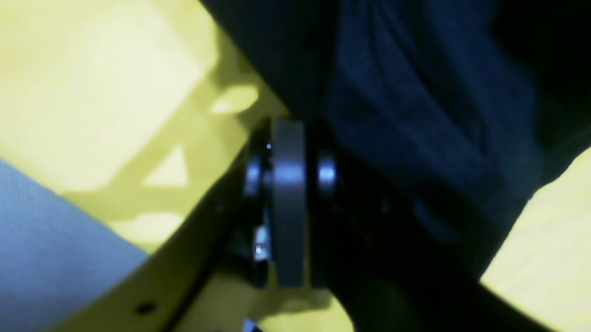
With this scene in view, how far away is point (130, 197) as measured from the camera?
6.65 inches

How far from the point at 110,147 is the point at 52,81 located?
0.098ft

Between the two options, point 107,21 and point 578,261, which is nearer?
point 107,21

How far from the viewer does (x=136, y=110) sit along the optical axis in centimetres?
14.6

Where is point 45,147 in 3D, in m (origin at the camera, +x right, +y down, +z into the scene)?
(-0.093, -0.007, 0.151)

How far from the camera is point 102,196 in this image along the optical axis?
167 mm

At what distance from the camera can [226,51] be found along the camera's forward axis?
0.13 metres

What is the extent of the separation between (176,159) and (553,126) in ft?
0.48

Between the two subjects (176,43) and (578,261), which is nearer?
(176,43)

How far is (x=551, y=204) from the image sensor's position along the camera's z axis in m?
0.20

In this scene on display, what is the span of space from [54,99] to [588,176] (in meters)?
0.23

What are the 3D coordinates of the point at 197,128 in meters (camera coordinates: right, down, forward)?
(-0.036, -0.014, 0.152)

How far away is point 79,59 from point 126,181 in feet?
0.17

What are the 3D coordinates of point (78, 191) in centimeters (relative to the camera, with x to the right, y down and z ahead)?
(-8.8, 1.0, 16.5)

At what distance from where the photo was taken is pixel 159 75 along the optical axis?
0.14 meters

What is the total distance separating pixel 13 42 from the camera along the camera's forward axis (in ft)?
0.42

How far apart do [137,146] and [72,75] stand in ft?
0.11

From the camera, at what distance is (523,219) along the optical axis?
20.0 centimetres

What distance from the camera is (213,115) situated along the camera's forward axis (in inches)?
5.87

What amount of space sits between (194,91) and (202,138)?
0.065 ft
